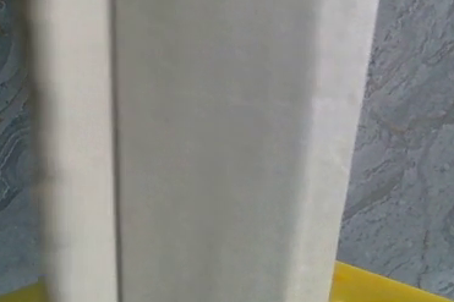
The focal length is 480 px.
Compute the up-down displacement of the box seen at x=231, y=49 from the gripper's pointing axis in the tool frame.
up: 54 mm
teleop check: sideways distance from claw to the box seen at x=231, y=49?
right: 2 mm
